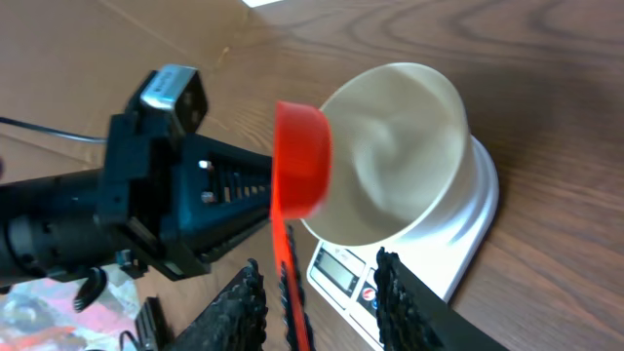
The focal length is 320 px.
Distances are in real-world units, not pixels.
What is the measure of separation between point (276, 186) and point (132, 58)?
2.828 ft

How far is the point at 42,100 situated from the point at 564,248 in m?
0.994

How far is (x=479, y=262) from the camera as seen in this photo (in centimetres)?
26.7

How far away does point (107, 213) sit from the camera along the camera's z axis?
0.132 m

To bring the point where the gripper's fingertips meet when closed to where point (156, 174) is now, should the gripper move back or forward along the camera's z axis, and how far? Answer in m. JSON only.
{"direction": "forward", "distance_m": 0.060}

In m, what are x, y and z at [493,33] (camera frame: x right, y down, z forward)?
(0.199, -0.151, 0.338)

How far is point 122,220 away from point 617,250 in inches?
11.82

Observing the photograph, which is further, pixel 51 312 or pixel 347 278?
pixel 51 312

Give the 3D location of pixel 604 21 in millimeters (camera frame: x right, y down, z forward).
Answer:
(252, -130, 268)

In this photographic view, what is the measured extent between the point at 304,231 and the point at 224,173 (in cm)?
26.1

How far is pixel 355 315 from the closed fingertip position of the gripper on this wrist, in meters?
0.245

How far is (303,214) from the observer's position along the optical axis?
0.501ft

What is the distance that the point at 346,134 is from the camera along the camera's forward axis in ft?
1.107

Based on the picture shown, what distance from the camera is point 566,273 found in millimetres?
226

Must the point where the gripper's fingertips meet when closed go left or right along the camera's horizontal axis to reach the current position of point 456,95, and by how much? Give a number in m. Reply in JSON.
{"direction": "right", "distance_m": 0.104}

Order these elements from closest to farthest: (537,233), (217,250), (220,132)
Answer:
(217,250) < (537,233) < (220,132)

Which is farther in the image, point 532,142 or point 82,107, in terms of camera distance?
point 82,107

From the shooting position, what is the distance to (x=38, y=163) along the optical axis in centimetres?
77.8

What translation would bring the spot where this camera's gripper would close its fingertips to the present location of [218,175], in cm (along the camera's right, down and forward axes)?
(-5.1, -3.4, 8.6)

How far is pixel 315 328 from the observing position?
0.360 m

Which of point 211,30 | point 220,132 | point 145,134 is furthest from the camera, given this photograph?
point 211,30

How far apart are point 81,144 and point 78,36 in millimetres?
264

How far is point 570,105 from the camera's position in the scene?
0.862 feet

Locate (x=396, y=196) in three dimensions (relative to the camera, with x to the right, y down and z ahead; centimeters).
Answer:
(8.6, 2.2, 31.2)

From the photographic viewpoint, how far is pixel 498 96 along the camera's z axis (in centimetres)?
31.0

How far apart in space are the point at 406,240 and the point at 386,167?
114 mm
